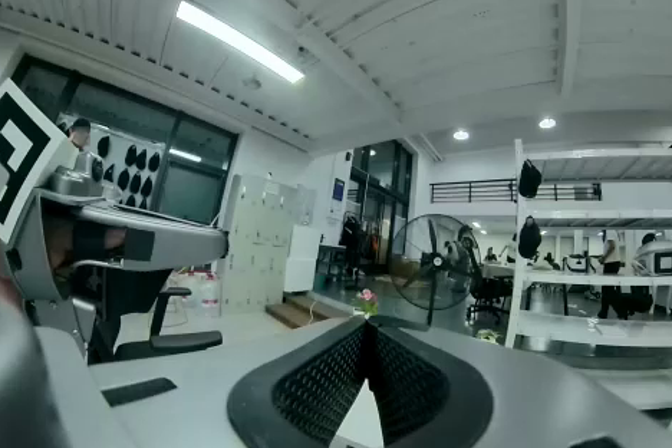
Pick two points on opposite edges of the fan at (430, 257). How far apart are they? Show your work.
Real size ≈ 78.2 cm
Opposite edges: (402, 227), (467, 295)
Apparent size = √((467 − 402)² + (295 − 227)²) = 94 px
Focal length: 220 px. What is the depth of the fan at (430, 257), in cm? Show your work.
Depth = focal length × real size ÷ apparent size = 220 × 78.2 ÷ 94 = 183.0 cm
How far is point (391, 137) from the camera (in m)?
2.91
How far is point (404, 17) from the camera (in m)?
1.39
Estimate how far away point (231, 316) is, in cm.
228.1
